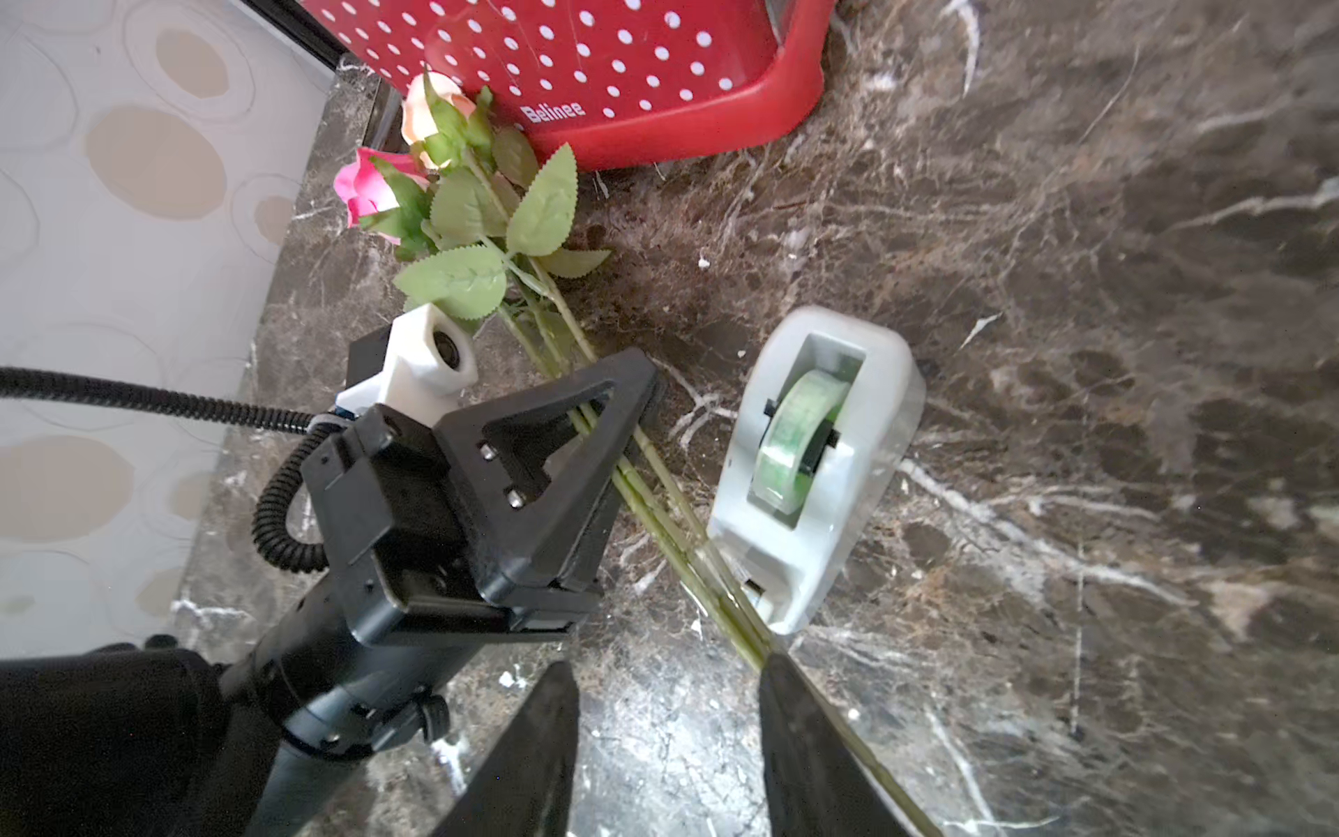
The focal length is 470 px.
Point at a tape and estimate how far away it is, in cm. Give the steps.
Pixel: (816, 396)
Endpoints: (770, 505), (822, 371)
Apparent size = √((822 − 770)² + (505 − 371)²) = 144 px
Real size ≈ 4.9 cm
Depth = focal length × real size / apparent size = 470 × 4.9 / 144 = 16.0 cm
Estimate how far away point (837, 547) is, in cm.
17.8
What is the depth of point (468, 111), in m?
0.255
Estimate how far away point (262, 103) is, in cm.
57.3
